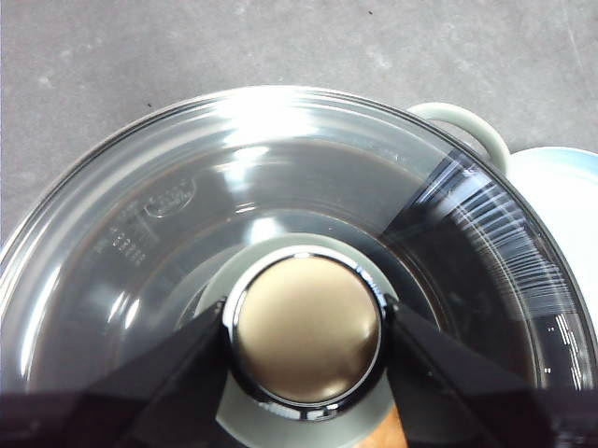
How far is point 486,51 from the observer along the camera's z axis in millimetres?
411

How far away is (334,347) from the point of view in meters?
0.100

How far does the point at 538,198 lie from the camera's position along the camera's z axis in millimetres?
351

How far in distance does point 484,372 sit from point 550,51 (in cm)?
43.9

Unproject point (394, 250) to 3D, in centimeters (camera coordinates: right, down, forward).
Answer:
(4.7, 1.4, 22.4)

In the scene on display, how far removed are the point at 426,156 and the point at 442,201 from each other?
23 mm

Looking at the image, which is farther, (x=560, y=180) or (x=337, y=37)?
(x=337, y=37)

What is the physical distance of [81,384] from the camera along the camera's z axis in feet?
0.604

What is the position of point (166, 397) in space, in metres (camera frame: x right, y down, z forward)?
(-0.026, 0.032, 0.079)

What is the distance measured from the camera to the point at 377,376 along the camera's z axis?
0.102 metres

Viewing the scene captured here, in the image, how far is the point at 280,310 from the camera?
10.2 cm

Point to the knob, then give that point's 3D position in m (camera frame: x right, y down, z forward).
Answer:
(307, 309), at (0.000, 0.020, 0.102)

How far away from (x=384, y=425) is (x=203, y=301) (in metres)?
0.067

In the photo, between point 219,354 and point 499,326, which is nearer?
point 219,354

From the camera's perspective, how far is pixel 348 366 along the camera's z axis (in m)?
0.099

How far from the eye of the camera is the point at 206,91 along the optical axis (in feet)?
1.210

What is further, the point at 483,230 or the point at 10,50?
the point at 10,50

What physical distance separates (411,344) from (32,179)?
1.115ft
